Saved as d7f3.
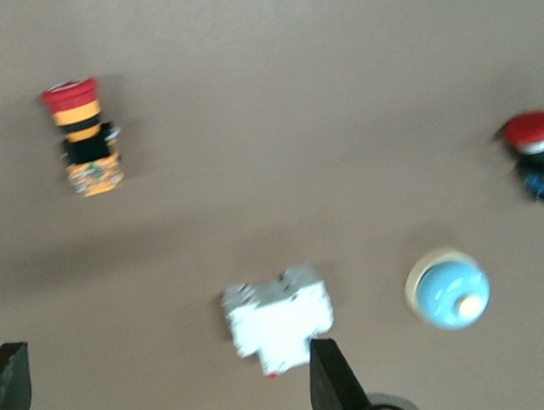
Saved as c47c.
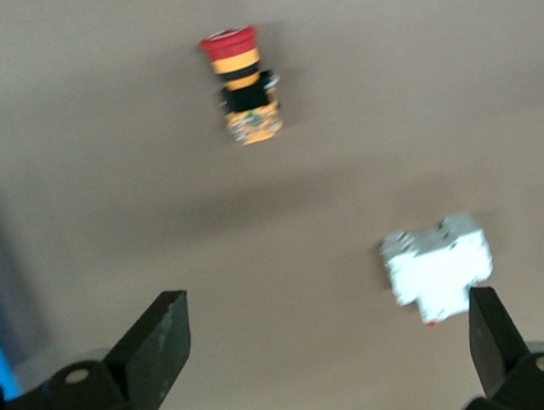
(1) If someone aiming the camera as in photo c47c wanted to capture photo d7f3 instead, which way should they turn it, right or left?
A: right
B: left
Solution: A: right
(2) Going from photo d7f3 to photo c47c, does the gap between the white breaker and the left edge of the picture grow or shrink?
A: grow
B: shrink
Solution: A: grow
